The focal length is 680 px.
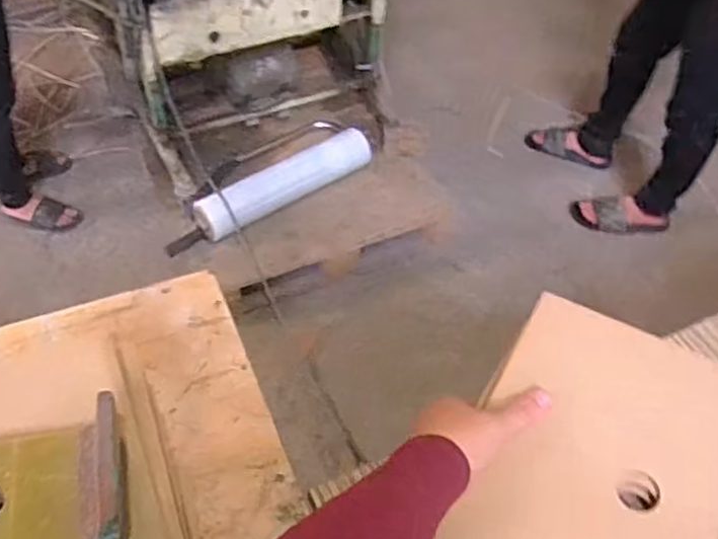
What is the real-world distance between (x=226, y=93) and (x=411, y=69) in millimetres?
965

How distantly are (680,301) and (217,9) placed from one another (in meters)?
1.448

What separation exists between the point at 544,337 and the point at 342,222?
1299mm

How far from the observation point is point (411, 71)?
270.8cm

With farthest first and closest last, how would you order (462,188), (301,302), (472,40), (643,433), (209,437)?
(472,40) > (462,188) > (301,302) > (209,437) > (643,433)

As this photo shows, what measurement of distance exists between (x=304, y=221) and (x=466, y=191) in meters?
0.501

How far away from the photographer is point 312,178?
1850 millimetres

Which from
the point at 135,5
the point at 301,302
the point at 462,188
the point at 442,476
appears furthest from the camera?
the point at 462,188

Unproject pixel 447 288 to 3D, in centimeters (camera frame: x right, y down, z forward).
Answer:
(23.7, 5.3, 190.7)

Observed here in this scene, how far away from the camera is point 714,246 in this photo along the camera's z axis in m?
2.013

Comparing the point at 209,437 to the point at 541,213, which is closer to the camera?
the point at 209,437

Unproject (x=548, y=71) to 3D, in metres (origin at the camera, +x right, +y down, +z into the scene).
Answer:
(0.729, -0.769, 2.777)

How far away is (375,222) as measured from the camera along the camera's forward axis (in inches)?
73.55

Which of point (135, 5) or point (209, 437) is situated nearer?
point (209, 437)

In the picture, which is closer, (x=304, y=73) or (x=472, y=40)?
(x=304, y=73)

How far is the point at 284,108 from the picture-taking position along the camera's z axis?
2053 mm

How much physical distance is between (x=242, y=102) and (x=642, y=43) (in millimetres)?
1124

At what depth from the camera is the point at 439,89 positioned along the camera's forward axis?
2640 mm

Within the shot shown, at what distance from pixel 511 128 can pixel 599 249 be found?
2.141 ft

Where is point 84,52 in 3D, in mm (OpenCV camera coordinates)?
(-1072, -846, 2616)

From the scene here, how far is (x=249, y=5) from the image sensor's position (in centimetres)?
171.6

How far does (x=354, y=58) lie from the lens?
2051mm

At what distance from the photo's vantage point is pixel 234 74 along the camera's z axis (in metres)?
1.992
